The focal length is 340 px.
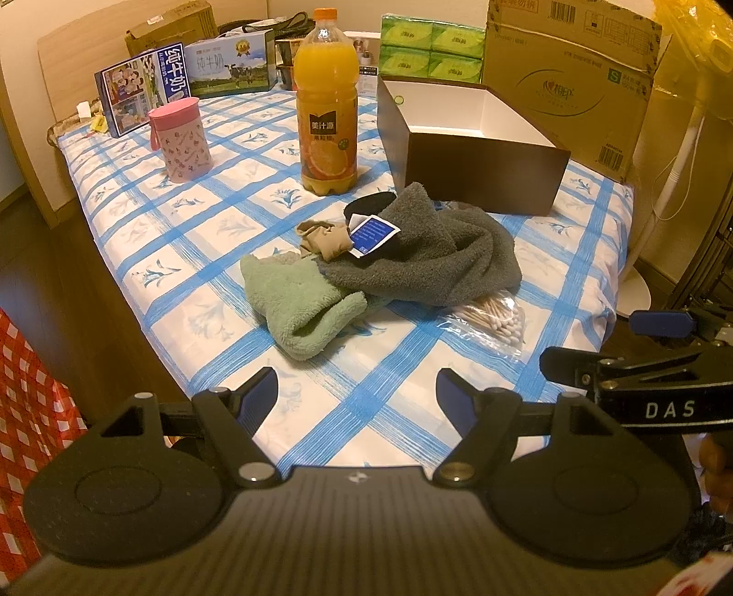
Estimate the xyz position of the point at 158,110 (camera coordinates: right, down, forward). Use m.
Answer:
(-0.345, -0.311, 0.458)

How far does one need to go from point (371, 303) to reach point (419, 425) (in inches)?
4.98

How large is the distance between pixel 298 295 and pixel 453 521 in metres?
0.260

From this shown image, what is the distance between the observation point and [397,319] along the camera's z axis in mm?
338

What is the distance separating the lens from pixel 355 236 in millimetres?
339

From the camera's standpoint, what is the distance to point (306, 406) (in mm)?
273

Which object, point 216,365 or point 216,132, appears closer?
point 216,365

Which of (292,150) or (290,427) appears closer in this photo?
(290,427)

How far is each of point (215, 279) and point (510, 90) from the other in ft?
2.435

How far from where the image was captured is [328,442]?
0.253 meters

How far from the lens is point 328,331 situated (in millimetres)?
291

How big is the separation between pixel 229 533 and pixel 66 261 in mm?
1836

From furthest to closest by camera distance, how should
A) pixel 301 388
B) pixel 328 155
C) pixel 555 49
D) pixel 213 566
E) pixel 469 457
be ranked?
pixel 555 49, pixel 328 155, pixel 301 388, pixel 469 457, pixel 213 566

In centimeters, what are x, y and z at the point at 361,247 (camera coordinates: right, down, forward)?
(0.3, -4.1, 32.6)

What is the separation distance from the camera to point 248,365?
0.298 m

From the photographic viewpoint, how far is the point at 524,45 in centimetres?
54.1

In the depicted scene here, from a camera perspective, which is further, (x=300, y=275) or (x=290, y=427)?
(x=300, y=275)

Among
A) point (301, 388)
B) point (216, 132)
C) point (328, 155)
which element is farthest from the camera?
point (216, 132)

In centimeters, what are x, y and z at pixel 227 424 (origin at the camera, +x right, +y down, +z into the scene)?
(-3.2, 3.3, 7.4)

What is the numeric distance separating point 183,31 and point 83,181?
1.066 meters

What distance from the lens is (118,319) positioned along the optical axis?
1003mm

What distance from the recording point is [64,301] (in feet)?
3.464

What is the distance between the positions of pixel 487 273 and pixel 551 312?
95 millimetres
